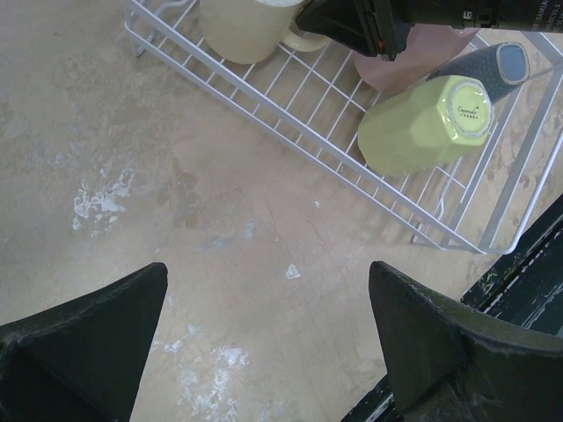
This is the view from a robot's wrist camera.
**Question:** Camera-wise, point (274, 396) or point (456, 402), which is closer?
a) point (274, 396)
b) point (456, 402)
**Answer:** b

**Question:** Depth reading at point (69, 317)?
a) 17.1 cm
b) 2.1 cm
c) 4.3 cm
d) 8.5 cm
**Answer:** d

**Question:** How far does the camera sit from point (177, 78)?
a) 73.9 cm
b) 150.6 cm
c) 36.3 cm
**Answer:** c

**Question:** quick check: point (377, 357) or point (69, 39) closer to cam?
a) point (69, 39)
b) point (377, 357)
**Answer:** a

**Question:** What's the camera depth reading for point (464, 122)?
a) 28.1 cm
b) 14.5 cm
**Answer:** a

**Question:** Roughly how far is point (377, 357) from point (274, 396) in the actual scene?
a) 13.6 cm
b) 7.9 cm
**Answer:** a

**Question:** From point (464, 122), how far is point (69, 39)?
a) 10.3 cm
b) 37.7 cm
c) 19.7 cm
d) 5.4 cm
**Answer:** b

